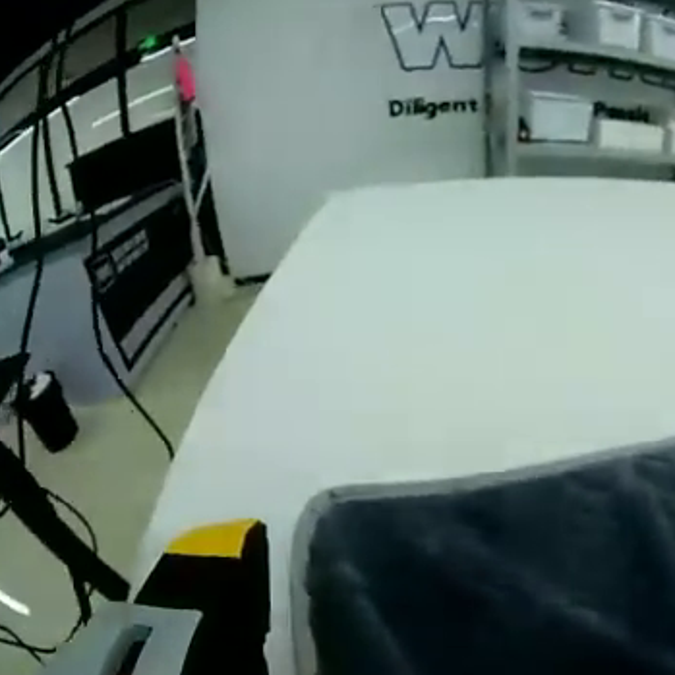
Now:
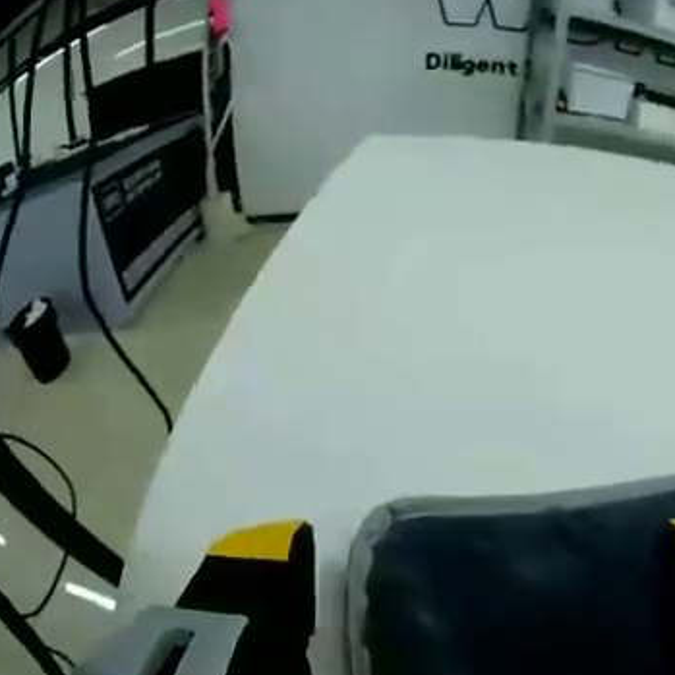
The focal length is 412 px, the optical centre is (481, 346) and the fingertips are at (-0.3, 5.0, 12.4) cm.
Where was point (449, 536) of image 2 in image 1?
[387, 515]
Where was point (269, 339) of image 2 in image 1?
[248, 380]
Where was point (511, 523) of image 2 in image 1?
[435, 501]
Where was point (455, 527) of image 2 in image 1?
[392, 507]
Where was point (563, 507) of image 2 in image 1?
[488, 486]
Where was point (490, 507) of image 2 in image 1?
[422, 489]
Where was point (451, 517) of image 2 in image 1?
[388, 498]
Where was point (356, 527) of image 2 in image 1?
[298, 513]
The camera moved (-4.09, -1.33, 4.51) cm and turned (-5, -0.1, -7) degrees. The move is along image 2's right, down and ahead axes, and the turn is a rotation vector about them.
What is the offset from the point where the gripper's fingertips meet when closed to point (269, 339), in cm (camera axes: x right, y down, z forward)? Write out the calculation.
In image 1: (248, 380)
Lens distortion: too large to triangulate
Estimated depth ≈ 22.3 cm
Right of the camera ≈ -12.6 cm
Down from the camera ≈ -0.4 cm
From the fingertips = (right, down, depth) - fingertips = (-12.6, -0.4, 22.3) - (-0.3, 5.0, 12.4) = (-12.3, -5.4, 9.9) cm
Between the fingers? no
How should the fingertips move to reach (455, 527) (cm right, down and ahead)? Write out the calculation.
In image 1: (392, 507)
Lens distortion: too large to triangulate
Estimated depth ≈ 13.9 cm
Right of the camera ≈ -0.9 cm
Down from the camera ≈ 6.6 cm
From the fingertips = (right, down, depth) - fingertips = (-0.9, 6.6, 13.9) - (-0.3, 5.0, 12.4) = (-0.6, 1.6, 1.5) cm
Between the fingers? maybe
